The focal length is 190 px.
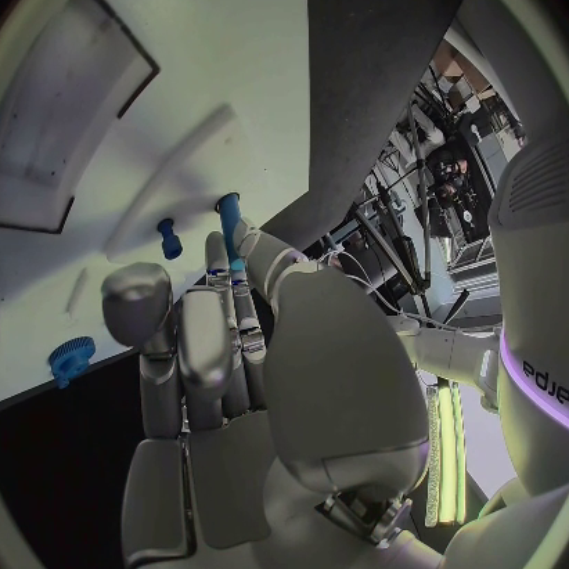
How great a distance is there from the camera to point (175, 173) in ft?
0.290

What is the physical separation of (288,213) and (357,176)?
152 millimetres

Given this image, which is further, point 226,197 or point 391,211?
point 391,211

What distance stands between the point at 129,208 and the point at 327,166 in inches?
8.37

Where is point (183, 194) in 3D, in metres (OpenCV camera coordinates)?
(-0.064, -0.047, 0.105)

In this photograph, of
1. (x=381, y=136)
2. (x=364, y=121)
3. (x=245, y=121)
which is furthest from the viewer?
(x=381, y=136)

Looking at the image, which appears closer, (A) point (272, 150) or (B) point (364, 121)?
(A) point (272, 150)

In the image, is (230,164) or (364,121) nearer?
(230,164)

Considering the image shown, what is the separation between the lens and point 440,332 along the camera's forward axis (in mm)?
347

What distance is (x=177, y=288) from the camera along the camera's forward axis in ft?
0.733

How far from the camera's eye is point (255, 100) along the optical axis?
8.5cm

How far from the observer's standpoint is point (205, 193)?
119 mm

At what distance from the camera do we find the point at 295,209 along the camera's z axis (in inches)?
10.98

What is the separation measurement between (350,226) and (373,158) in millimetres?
1130

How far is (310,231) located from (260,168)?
0.344 m

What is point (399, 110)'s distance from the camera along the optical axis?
0.556ft

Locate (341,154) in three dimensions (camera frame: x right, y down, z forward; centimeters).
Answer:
(7.0, -13.0, 20.7)

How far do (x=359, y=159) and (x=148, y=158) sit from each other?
0.890 feet

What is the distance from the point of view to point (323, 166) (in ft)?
0.691

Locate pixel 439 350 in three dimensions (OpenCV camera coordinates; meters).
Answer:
(0.355, 0.115, 0.330)

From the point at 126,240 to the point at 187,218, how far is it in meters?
0.046

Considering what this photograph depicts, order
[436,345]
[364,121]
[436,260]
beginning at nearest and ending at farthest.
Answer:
[364,121] < [436,345] < [436,260]

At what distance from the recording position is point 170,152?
0.077 m
